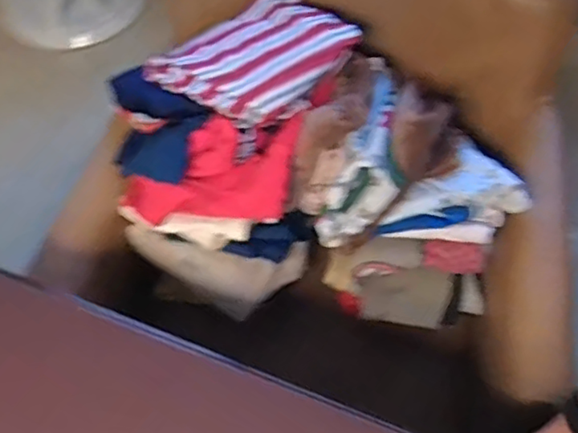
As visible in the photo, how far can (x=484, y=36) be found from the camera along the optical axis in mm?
862

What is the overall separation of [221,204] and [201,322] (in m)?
0.238

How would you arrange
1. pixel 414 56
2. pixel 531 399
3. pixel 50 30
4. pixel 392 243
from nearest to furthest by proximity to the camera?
1. pixel 531 399
2. pixel 392 243
3. pixel 414 56
4. pixel 50 30

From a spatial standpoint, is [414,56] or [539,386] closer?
[539,386]

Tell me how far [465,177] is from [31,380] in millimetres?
583

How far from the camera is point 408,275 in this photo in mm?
854

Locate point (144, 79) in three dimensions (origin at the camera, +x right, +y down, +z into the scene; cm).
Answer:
(-18.5, -17.6, 81.5)

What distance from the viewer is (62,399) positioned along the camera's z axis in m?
0.677

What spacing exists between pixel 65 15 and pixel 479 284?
1433mm

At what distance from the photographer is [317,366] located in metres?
0.966

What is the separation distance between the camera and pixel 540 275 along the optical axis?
823 millimetres

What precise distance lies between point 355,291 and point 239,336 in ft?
0.662

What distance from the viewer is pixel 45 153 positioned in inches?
77.19

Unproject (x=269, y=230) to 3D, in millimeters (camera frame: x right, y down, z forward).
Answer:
(-26, 19, 859)

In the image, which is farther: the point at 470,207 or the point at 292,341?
the point at 292,341

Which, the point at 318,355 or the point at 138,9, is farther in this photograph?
the point at 138,9

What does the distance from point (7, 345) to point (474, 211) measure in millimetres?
593

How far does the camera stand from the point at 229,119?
0.781 metres

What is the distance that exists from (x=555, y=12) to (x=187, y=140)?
0.514m

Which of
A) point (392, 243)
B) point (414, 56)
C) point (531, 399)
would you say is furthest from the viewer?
point (414, 56)

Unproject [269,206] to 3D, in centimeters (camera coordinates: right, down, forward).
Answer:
(-2.5, -1.2, 80.2)

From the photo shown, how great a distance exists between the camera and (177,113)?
0.792m

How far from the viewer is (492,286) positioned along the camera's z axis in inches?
35.04
